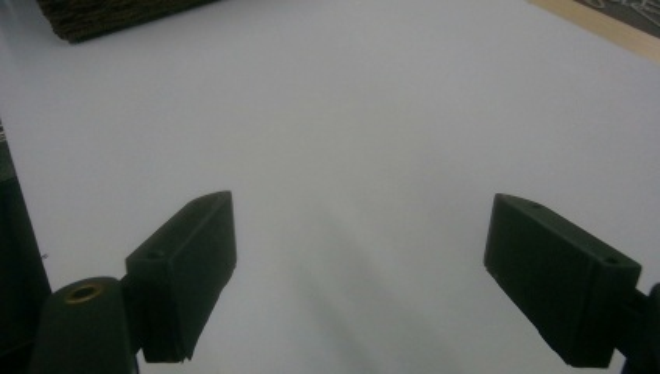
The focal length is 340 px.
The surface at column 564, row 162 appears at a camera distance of 25 centimetres.
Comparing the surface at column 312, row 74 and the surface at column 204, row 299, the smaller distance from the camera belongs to the surface at column 204, row 299.
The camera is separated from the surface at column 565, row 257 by 7 centimetres.
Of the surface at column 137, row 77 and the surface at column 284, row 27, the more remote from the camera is the surface at column 284, row 27.
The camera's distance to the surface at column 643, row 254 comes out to 20 centimetres.
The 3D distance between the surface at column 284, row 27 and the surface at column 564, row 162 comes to 27 centimetres.
